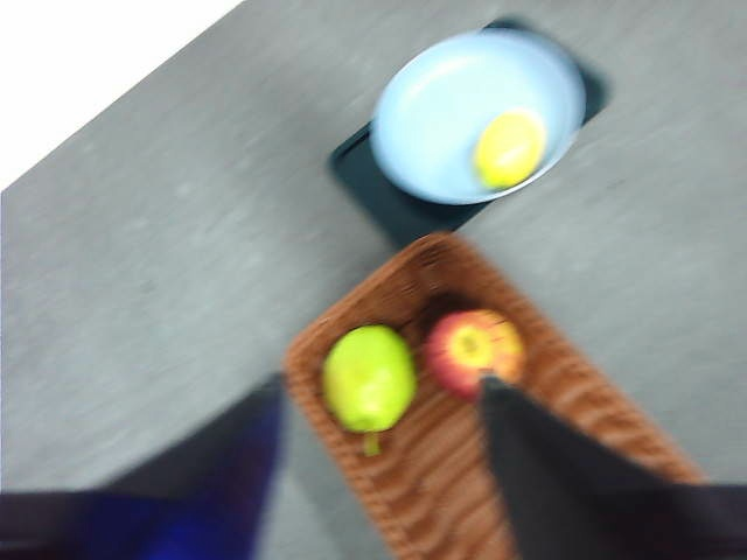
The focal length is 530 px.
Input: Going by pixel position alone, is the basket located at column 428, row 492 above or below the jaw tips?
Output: Below
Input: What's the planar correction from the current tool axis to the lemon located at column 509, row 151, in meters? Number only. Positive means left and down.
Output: [-0.116, -0.013]
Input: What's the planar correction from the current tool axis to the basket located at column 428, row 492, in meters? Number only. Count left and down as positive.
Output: [-0.038, 0.245]
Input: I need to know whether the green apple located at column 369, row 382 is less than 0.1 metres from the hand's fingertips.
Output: No
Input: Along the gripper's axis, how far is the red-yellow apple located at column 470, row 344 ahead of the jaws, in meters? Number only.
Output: 0.244
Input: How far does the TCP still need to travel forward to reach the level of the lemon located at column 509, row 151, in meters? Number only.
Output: 0.379
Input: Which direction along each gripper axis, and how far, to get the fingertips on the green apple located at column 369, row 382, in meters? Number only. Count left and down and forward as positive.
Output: [0.010, 0.146, 0.243]
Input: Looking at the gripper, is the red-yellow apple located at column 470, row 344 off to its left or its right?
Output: right
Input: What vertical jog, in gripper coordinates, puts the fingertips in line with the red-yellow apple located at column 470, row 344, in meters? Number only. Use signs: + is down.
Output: 0.114
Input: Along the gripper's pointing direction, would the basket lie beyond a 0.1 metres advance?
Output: Yes
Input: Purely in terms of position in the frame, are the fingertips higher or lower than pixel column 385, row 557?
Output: Higher
